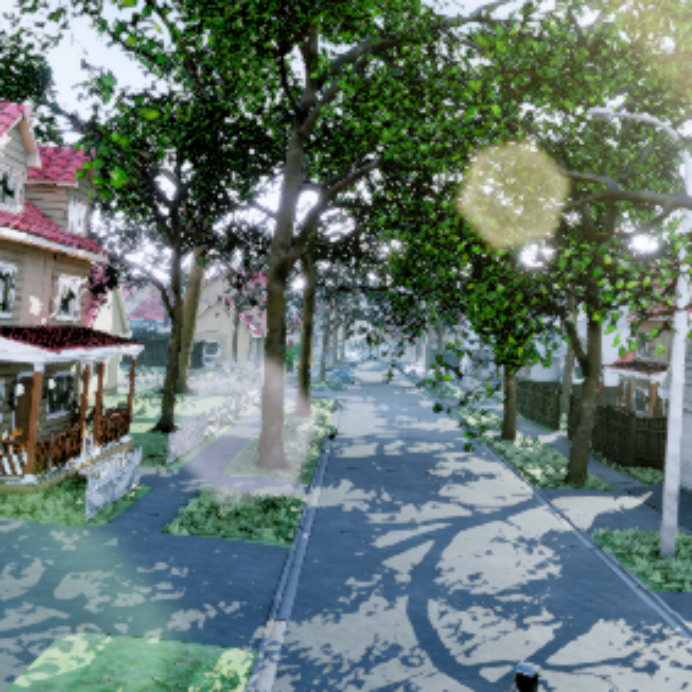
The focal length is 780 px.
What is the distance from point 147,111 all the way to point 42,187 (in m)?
17.6

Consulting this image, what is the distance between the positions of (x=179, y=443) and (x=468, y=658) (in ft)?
52.9

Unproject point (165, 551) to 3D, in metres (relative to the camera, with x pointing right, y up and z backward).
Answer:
(-3.46, -3.95, -15.89)

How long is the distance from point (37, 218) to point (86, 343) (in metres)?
4.01

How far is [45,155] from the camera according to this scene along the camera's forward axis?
80.6 ft

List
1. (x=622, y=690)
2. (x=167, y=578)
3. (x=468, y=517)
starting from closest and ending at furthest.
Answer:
(x=622, y=690) → (x=167, y=578) → (x=468, y=517)

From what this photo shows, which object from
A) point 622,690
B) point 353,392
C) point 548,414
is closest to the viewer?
point 622,690

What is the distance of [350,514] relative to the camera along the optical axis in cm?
2033

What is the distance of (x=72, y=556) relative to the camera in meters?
15.2

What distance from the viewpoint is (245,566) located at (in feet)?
50.8

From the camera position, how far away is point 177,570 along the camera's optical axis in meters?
14.8

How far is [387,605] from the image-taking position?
1385 centimetres

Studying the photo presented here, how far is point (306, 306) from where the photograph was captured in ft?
134

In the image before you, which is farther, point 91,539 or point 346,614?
point 91,539

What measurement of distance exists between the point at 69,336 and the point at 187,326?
23899mm

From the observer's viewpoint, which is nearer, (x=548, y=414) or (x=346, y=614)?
(x=346, y=614)

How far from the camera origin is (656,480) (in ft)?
87.7

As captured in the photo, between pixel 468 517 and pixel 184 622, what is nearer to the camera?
pixel 184 622

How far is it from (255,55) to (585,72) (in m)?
8.34

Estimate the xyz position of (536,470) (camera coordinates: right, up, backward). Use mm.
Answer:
(7016, -4441, -28311)

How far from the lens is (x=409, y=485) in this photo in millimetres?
24614

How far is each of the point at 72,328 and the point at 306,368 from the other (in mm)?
17456

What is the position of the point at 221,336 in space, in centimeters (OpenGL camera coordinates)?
(-1099, 113, -7179)
